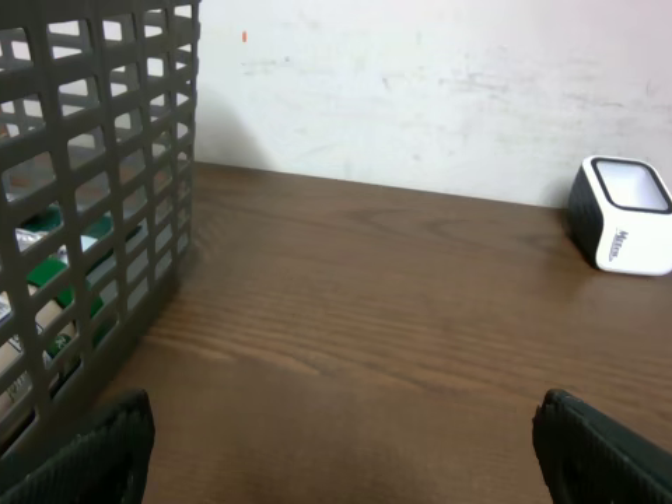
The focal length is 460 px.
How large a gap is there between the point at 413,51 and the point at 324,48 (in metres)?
0.107

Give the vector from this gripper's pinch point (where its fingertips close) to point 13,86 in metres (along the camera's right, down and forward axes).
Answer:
(-0.115, -0.093, 0.067)

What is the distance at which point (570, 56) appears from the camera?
51.4 cm

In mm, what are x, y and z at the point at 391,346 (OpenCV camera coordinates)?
(43, 73, 353)

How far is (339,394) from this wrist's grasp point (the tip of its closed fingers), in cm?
22.3

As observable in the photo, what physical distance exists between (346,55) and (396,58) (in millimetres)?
61

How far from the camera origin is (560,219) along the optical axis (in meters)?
0.573

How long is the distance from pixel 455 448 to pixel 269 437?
0.115 metres

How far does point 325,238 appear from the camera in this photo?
48.5cm

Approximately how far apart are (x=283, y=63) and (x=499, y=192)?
32.5 centimetres

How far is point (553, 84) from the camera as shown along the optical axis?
0.531 m

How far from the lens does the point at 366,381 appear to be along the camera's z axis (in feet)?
1.052

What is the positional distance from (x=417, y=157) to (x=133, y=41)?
0.425 meters

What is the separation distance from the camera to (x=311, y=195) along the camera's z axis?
0.575 meters

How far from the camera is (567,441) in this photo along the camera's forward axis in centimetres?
7.9

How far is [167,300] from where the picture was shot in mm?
378

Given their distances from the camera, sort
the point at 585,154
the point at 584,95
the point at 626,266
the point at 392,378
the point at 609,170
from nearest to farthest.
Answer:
the point at 392,378
the point at 626,266
the point at 609,170
the point at 584,95
the point at 585,154

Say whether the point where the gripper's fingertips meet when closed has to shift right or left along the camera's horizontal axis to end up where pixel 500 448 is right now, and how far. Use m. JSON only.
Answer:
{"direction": "right", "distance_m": 0.103}

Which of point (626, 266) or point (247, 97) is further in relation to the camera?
point (247, 97)

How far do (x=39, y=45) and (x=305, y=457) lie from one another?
0.240m

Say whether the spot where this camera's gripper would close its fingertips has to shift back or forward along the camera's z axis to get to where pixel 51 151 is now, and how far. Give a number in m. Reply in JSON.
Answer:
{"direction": "forward", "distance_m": 0.095}

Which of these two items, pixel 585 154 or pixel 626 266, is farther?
pixel 585 154

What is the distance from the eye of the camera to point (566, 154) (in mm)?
570

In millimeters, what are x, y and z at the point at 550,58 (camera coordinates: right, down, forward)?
(248, -223, 517)

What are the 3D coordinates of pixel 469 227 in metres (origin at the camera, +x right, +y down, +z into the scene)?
(0.157, -0.029, 0.533)

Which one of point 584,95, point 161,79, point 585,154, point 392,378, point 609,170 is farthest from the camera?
point 585,154
